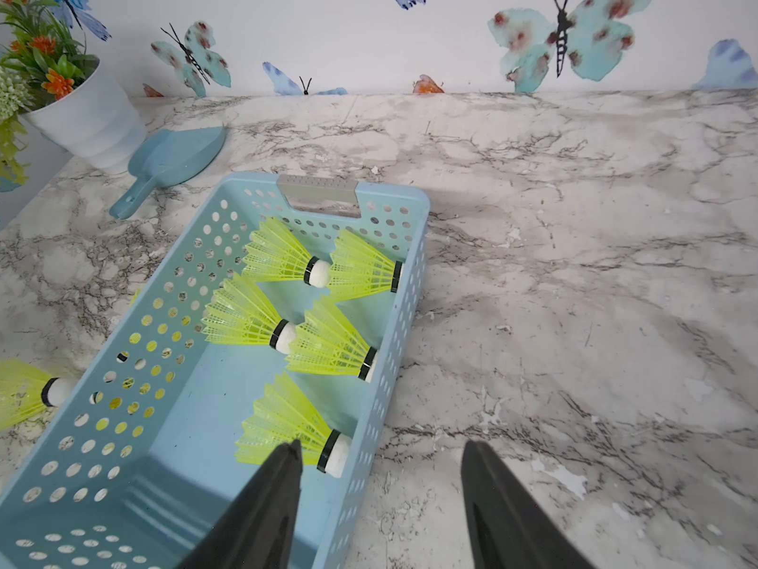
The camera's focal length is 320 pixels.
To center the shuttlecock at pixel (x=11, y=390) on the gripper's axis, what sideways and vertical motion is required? To center the shuttlecock at pixel (x=11, y=390) on the tool axis, the gripper moves 34 cm to the left and 13 cm down.
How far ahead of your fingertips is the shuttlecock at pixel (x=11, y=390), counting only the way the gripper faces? To be level with the shuttlecock at pixel (x=11, y=390), the gripper must still advance 16 cm.
